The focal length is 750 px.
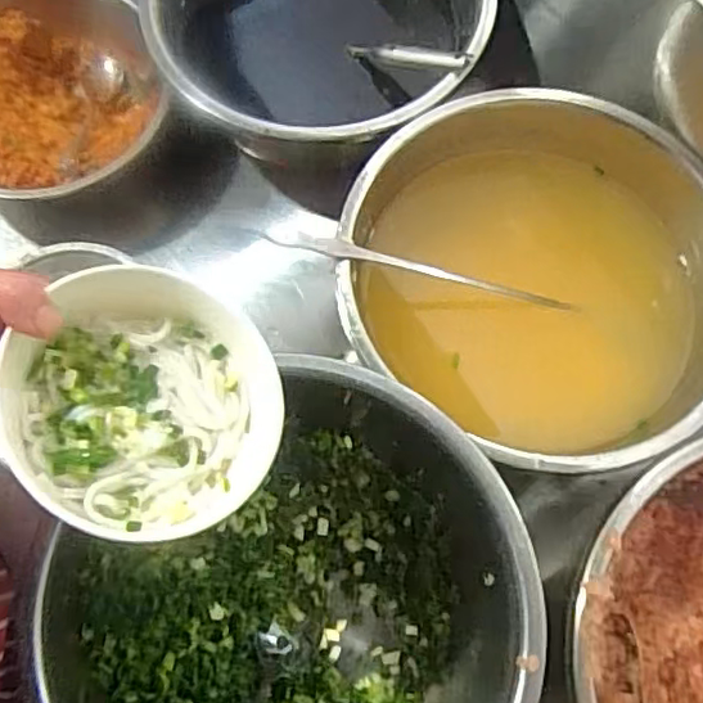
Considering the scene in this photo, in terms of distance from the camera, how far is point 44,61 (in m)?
0.661

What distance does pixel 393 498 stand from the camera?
1.738ft

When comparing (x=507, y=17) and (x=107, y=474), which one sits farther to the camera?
(x=507, y=17)

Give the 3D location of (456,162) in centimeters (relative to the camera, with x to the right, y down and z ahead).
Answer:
(8.5, -15.4, 62.0)

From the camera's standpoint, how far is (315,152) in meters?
0.651

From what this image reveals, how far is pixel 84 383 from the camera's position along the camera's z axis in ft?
1.165

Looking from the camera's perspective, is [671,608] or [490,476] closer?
[490,476]

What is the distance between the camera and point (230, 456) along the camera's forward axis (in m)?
0.378

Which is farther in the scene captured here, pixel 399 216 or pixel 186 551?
pixel 399 216

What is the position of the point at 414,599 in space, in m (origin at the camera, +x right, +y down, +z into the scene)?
(0.042, 0.171, 0.528)

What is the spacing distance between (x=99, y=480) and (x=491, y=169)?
1.354 feet

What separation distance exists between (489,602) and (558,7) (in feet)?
1.628

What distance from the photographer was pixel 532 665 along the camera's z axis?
1.397 feet

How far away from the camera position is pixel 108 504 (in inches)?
13.70

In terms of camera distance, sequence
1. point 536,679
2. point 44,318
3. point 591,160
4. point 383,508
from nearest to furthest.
1. point 44,318
2. point 536,679
3. point 383,508
4. point 591,160

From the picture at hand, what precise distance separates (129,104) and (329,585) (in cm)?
44.7

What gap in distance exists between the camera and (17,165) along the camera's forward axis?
1.884ft

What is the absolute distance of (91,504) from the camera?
34.5 centimetres

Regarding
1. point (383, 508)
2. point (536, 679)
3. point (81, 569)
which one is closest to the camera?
point (536, 679)

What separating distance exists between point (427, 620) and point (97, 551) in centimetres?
22.8

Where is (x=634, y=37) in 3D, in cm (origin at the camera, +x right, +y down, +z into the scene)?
(24.1, -27.0, 66.5)

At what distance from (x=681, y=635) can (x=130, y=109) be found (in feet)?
1.953

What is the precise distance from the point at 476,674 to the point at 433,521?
0.102m
